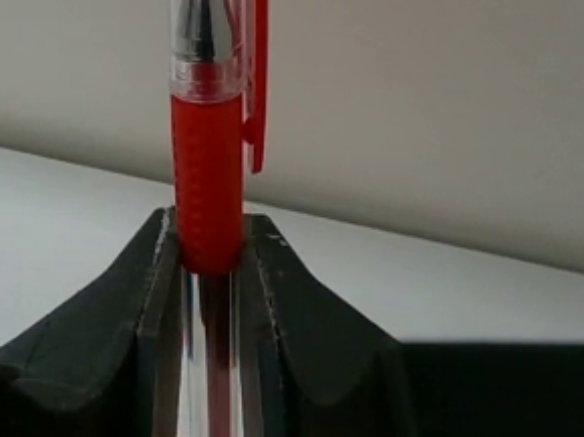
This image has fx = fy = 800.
estimated 3D distance, point x=103, y=258 to point x=43, y=29 (cm) = 11.5
Euclidean distance point x=127, y=135 to point x=544, y=226 (cm) = 21.3
point x=43, y=29 camera distance (cm) = 35.6
depth at point x=103, y=258 (cm) = 38.9
point x=409, y=170 camera distance (cm) = 39.0
point x=127, y=135 depth from viewpoint (cm) = 40.6
